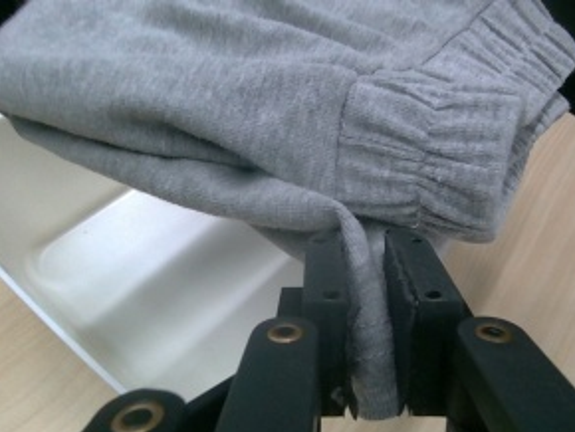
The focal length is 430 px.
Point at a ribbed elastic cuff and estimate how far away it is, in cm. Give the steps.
Pixel: (429, 127)
Endpoints: (341, 132), (506, 165)
Apparent size = sqrt((506 - 341)^2 + (165 - 132)^2) = 168 px
Real size: about 4.6 cm
Distance from the camera = focal length * real size / apparent size = 430 * 4.6 / 168 = 11.8 cm
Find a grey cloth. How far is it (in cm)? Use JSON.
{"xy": [306, 117], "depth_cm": 12.1}
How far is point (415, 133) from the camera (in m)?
0.115
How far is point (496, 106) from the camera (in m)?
0.115
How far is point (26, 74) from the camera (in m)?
0.117
